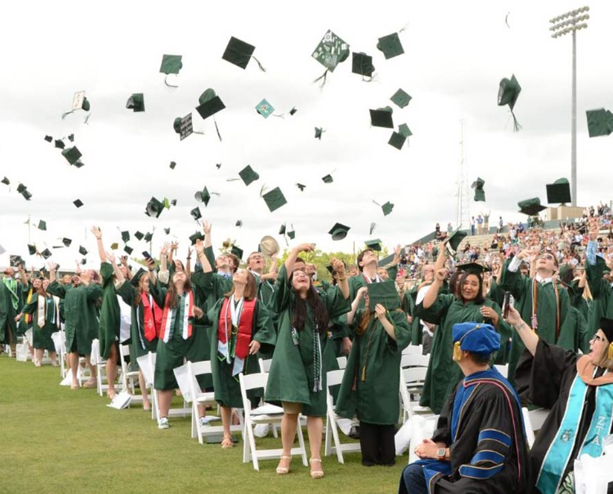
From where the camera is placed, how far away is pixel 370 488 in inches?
285

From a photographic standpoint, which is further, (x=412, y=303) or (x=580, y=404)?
(x=412, y=303)

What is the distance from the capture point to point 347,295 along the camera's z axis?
7981 mm

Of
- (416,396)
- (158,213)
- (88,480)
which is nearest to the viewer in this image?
(88,480)

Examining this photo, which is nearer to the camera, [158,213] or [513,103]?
[513,103]

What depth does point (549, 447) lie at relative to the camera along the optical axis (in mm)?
5223

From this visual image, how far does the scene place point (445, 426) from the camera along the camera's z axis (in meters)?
5.13

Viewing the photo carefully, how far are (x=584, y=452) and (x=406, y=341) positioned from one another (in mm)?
3128

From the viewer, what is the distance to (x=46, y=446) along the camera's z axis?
9275 mm

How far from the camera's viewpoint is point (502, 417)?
15.5 ft

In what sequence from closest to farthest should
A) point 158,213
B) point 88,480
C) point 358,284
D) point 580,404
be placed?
point 580,404
point 88,480
point 358,284
point 158,213

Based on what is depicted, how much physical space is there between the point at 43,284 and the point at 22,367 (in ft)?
6.10

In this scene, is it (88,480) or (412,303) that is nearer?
(88,480)

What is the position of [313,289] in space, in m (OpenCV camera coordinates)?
(0.06, 0.39, 7.95)

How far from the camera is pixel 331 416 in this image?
27.9 feet

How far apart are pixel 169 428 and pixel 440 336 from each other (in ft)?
13.0

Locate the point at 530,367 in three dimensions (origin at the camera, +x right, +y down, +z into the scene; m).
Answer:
(1.48, 0.80, 5.78)

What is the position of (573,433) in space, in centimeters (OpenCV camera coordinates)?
(157, 110, 516)

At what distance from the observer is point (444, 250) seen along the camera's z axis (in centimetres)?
804

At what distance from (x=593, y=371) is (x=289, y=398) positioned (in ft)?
9.93

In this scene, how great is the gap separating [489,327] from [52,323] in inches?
634

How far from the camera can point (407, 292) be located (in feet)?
39.8

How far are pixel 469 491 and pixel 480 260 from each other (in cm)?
3068
